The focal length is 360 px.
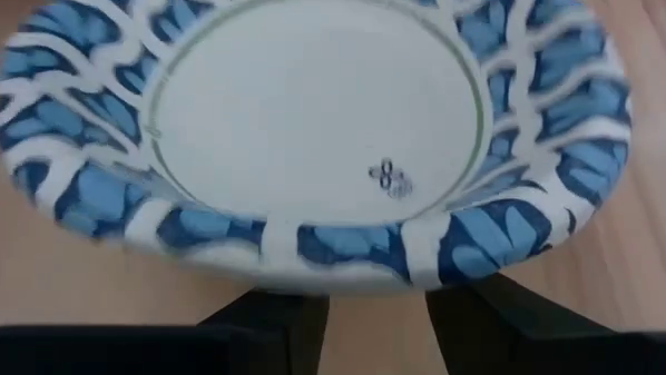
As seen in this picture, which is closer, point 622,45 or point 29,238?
point 29,238

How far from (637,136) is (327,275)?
17.5 cm

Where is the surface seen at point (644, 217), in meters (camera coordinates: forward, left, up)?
(0.144, -0.128, -0.012)

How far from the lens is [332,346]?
12.6 centimetres

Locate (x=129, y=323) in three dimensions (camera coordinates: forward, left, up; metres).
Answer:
(0.131, 0.074, -0.049)

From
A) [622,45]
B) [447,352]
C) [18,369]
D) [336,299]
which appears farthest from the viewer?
[622,45]

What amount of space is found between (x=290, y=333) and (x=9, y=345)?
0.035 metres

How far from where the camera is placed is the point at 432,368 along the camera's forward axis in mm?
122

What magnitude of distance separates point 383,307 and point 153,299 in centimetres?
8.6

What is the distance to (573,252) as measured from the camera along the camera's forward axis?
0.139 m

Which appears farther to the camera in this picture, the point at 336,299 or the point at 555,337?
the point at 336,299

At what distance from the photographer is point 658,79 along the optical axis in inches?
6.88

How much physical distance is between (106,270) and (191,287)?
3.5cm

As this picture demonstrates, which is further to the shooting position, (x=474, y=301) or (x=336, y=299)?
(x=336, y=299)

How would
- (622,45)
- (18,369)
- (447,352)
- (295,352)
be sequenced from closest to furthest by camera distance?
1. (18,369)
2. (295,352)
3. (447,352)
4. (622,45)

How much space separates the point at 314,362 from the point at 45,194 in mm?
65

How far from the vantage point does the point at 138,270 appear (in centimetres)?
14.0

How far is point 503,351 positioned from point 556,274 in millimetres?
95

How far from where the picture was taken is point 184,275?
0.139 m

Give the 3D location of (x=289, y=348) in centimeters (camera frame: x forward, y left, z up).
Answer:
(5.9, 0.7, -2.6)

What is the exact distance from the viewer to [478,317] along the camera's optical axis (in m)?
0.068

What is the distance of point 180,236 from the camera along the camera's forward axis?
0.066 meters

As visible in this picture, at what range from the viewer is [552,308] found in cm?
6.3
